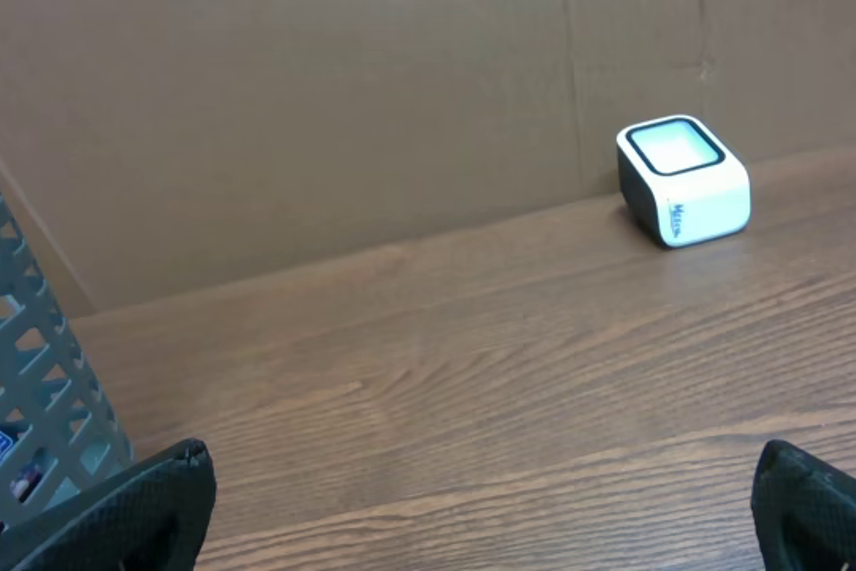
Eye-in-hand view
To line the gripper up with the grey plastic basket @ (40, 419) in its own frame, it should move 205 mm to the left and 89 mm down.
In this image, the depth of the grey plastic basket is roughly 240 mm.
